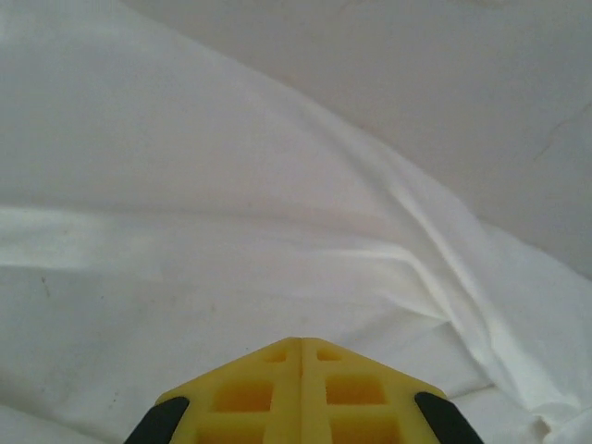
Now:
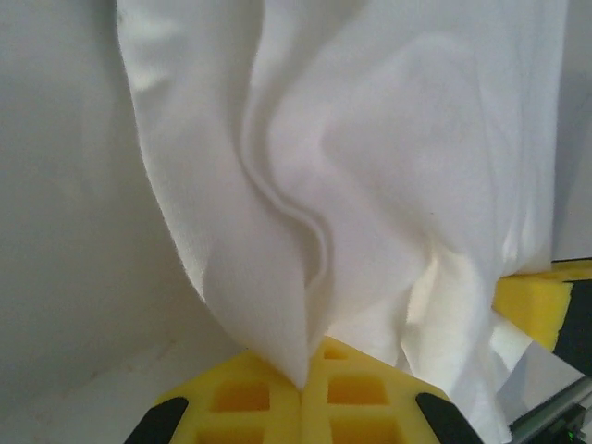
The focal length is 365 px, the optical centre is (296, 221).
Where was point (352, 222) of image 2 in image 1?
hidden
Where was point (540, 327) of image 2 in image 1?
out of view
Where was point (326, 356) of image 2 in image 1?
on the gripper
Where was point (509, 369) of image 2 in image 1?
out of view
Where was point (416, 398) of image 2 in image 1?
on the gripper
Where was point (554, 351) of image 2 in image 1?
out of view
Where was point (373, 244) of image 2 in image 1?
hidden
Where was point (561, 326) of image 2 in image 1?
out of view
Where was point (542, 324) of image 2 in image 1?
out of view
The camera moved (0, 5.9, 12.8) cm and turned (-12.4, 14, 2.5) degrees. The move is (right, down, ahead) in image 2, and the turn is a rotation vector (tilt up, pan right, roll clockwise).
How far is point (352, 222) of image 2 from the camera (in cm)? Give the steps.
Match in image 1: hidden, so can't triangulate
Estimated depth ~ 12.0 cm
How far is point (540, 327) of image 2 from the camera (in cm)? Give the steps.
Match in image 1: out of view, so can't triangulate
Estimated depth ~ 17.8 cm
